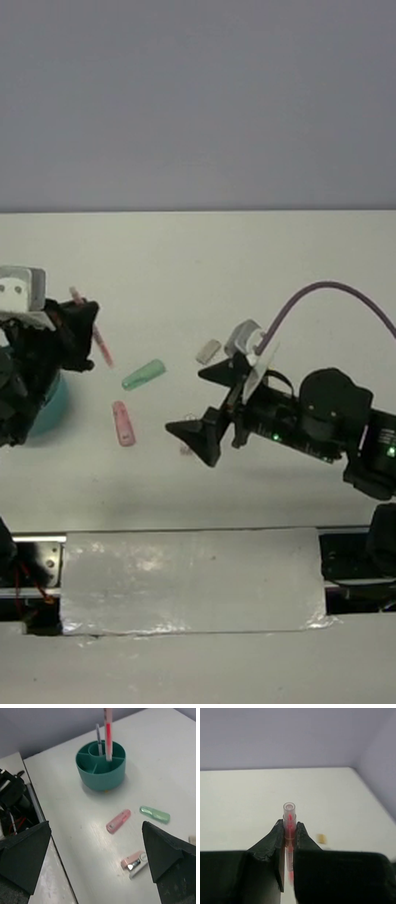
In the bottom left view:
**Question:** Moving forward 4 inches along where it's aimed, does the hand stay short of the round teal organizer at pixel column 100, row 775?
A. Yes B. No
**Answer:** A

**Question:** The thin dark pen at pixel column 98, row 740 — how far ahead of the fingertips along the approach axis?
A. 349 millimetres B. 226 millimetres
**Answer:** A

